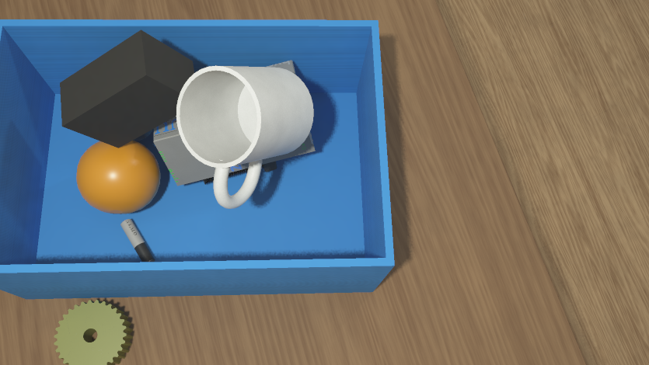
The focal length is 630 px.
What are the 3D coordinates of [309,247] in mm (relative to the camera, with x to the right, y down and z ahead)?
(-13, 58, 563)

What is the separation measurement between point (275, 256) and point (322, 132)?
128 millimetres

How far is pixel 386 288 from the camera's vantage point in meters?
0.558

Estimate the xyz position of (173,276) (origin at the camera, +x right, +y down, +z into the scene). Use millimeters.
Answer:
(-110, 69, 459)

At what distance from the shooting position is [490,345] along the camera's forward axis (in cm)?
54.7

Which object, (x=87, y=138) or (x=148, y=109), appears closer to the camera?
(x=148, y=109)

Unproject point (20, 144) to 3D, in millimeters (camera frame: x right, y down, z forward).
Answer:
(-251, -31, 517)

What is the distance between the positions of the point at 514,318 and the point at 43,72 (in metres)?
0.471

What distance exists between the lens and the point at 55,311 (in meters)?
0.536

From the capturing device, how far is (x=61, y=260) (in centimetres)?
54.7

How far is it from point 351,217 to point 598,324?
2.803ft

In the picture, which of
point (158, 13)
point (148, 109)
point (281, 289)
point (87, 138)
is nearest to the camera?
point (148, 109)

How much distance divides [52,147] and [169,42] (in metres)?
0.162

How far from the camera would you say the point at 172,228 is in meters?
0.562

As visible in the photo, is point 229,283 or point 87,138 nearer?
point 229,283

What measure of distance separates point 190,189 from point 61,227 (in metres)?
0.117

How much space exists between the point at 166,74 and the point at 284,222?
17.9 cm

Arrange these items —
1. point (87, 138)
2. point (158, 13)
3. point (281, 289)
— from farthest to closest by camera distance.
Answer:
point (158, 13) → point (87, 138) → point (281, 289)

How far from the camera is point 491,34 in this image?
4.645ft

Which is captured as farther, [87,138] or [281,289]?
[87,138]

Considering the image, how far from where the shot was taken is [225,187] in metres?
0.444

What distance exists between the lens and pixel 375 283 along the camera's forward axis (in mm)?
511

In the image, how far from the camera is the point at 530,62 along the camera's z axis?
1398 mm
